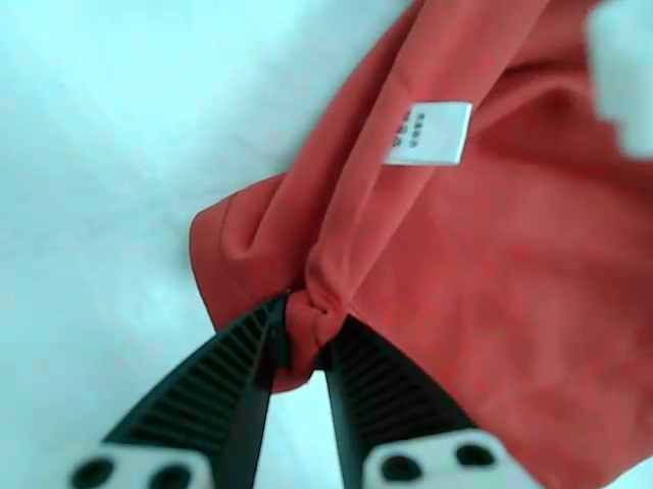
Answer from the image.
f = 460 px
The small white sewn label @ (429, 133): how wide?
1.9 cm
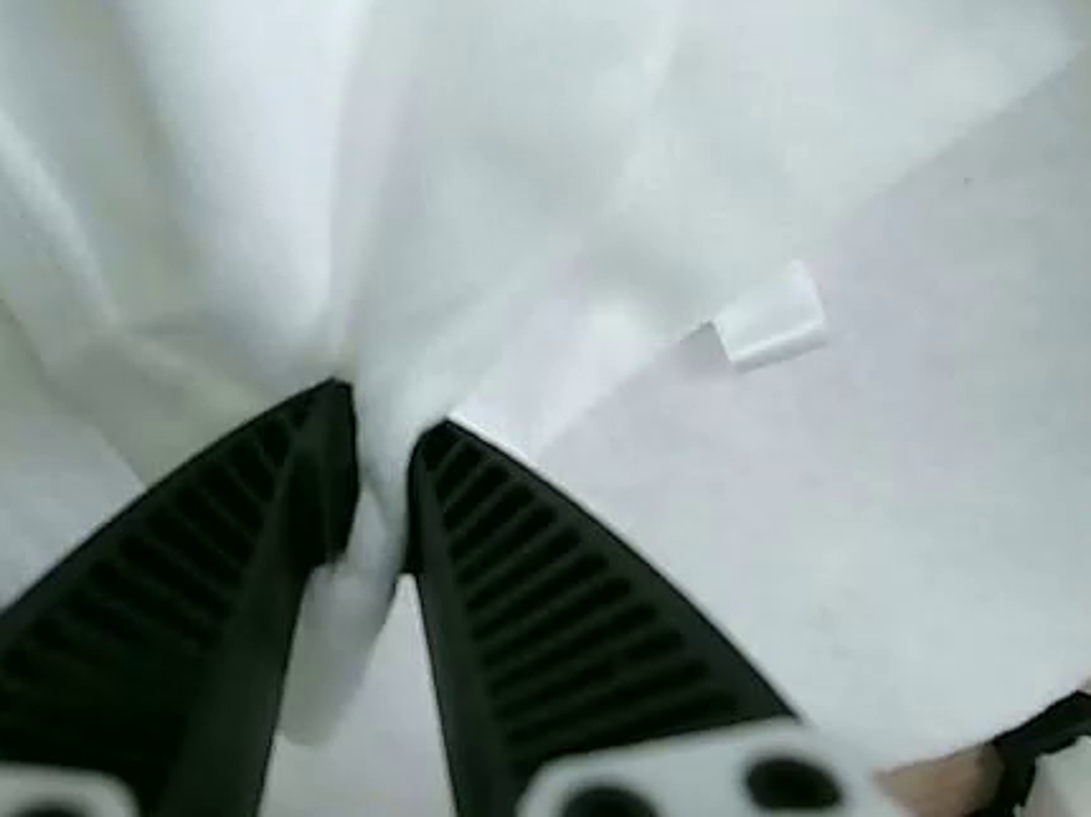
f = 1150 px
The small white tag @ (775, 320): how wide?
1.4 cm
